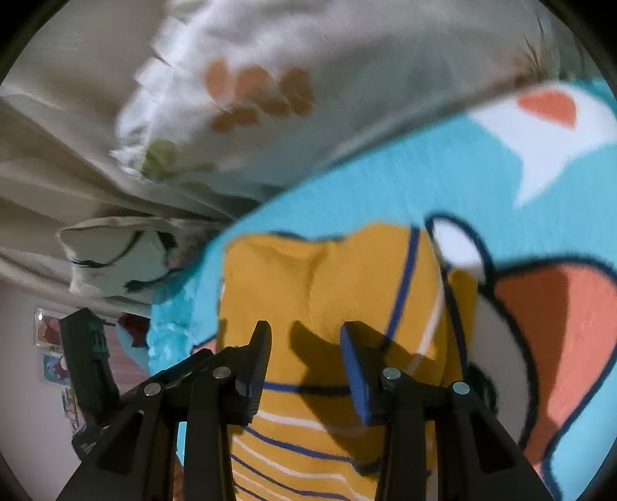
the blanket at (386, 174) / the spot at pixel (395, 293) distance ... 4.3 inches
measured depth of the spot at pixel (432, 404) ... 2.5 inches
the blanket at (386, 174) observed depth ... 6.8 inches
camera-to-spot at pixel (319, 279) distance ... 5.7 inches
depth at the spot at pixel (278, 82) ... 4.5 inches
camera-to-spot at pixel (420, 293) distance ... 4.1 inches
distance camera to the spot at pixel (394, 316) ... 4.2 inches
